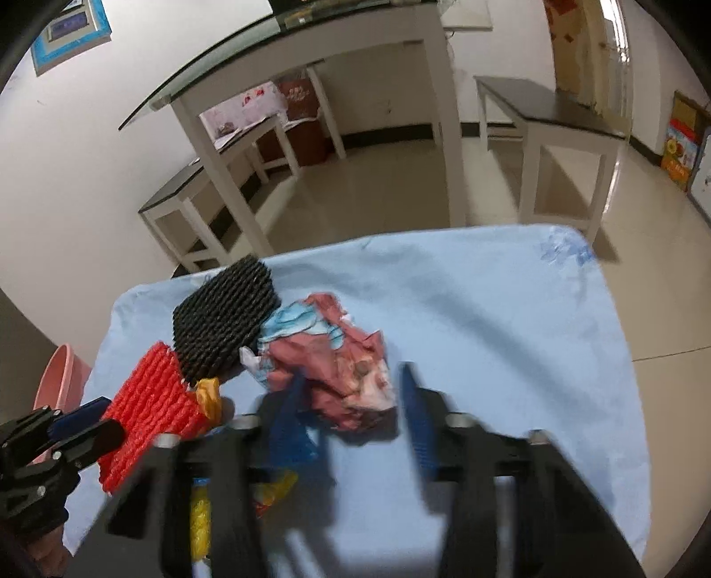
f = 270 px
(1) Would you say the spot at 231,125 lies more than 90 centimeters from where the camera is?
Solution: Yep
